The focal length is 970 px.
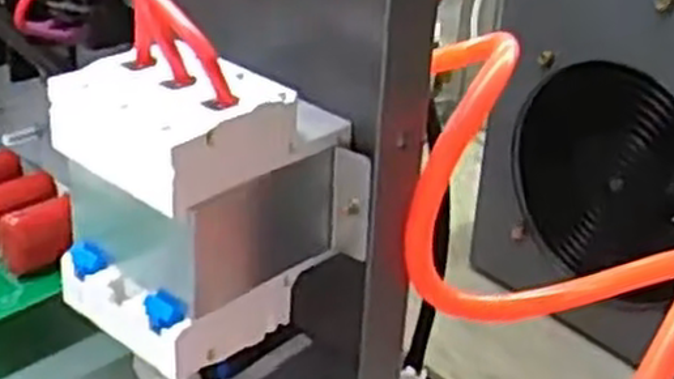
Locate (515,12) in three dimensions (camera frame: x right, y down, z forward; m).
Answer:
(0.147, -0.146, 0.784)

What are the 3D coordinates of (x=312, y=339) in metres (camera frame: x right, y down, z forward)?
(-0.008, 0.050, 0.338)

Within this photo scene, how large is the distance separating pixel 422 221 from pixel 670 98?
48.2 centimetres

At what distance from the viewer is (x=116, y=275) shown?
0.963ft

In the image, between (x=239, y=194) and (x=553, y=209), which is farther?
(x=553, y=209)

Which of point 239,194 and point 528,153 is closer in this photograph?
point 239,194

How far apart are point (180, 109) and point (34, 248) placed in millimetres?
95

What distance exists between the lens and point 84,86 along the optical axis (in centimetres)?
27.1

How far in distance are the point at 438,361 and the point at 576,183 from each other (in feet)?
0.605

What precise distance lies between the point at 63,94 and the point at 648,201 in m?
0.558

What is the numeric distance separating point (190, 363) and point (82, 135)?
69mm

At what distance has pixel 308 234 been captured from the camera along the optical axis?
0.307 m

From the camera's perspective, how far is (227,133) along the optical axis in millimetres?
255

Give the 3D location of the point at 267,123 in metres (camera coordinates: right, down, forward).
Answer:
(-0.018, -0.018, 0.263)

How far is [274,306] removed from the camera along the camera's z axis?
11.79 inches

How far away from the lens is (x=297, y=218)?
306 mm

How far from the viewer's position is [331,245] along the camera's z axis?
302 millimetres

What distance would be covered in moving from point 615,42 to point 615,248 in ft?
0.549

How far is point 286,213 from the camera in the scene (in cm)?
30.7

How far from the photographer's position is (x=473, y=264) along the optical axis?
2.986ft
